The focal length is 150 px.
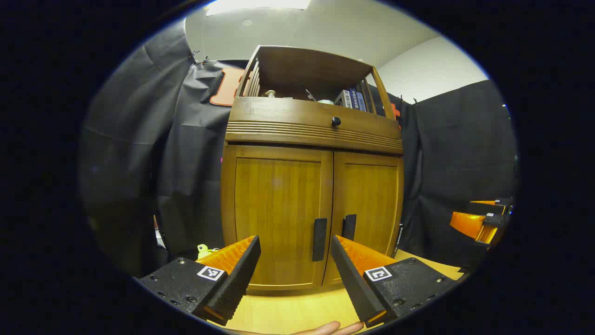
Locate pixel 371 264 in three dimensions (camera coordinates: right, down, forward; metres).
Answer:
(0.056, 0.079, 0.078)

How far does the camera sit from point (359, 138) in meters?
0.384

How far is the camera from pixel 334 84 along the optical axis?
0.686 metres

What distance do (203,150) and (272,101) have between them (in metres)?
0.460

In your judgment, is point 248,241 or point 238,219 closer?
point 248,241

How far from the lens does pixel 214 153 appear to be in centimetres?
65.4

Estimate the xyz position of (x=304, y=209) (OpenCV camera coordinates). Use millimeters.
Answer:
(21, 105, 344)

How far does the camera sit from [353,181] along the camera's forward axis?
378 millimetres

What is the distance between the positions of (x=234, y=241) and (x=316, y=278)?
0.272 meters

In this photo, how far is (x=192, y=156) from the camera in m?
0.558

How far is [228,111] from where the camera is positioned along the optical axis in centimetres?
66.6

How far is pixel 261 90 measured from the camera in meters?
0.736

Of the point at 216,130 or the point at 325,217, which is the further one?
the point at 216,130

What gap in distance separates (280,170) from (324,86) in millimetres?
679

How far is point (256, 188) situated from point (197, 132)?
51.5 centimetres

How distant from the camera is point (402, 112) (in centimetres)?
88.6

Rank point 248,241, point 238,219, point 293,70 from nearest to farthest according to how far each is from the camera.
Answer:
point 248,241 < point 238,219 < point 293,70

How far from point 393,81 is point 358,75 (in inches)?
39.87

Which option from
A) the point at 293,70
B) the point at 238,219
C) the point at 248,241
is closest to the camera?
the point at 248,241

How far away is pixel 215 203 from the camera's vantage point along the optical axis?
64.0 cm

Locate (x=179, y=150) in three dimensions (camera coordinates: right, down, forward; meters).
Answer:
(-0.513, -0.097, 0.505)

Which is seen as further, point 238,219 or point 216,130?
point 216,130

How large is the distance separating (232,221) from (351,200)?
308mm
